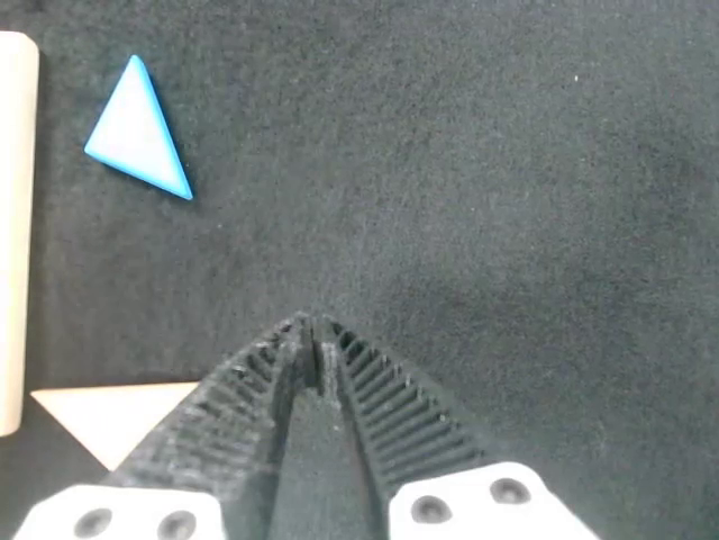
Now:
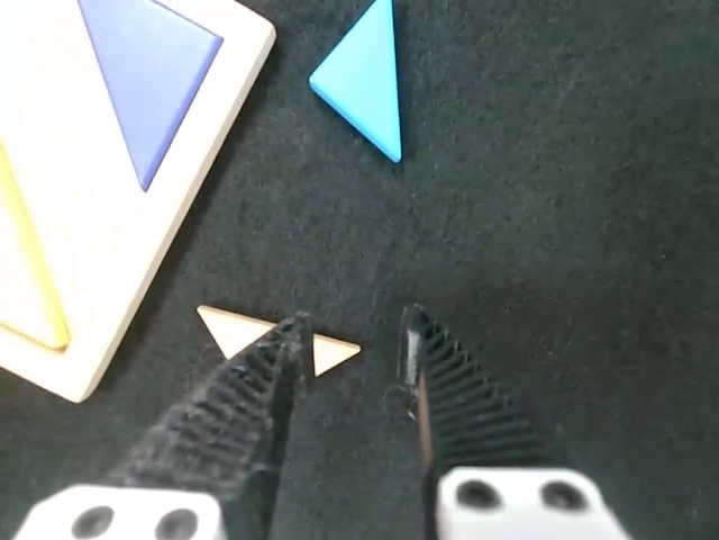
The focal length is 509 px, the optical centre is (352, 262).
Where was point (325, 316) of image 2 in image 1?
[168, 363]
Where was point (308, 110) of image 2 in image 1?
[99, 179]
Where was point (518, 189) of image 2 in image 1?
[315, 191]
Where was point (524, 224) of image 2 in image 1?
[331, 220]
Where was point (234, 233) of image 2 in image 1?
[58, 311]
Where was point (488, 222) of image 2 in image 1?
[297, 228]
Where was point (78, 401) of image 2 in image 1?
out of view
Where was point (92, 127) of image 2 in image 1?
out of view
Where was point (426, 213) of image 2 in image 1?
[236, 237]
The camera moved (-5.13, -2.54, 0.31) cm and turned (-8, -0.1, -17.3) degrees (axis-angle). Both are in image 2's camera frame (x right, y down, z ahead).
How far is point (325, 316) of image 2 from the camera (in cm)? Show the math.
Match in image 1: (168, 363)
Lens distortion: small
Corrected for the turn = (168, 363) rotated by (8, 0.1, 17.3) degrees = (160, 234)
Shift in x = 160 - 325 = -165 px
Pixels from centre = 160 - 352 = -192 px
Depth = (focal length * move right - pixels from centre * move ahead) / shift = (509 * (-5.13) - (-192) * 0.31) / (-165) = (-2611.17 - (-59.52)) / (-165) = -2551.65 / (-165) = 15.5 cm
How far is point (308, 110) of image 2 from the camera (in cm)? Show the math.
Match in image 1: (99, 179)
Lens distortion: small
Corrected for the turn = (99, 179) rotated by (8, 0.1, 17.3) degrees = (138, 29)
Shift in x = 138 - 308 = -170 px
Pixels from centre = 138 - 352 = -214 px
Depth = (focal length * move right - pixels from centre * move ahead) / shift = (509 * (-5.13) - (-214) * 0.31) / (-170) = (-2611.17 - (-66.34)) / (-170) = -2544.83 / (-170) = 15.0 cm
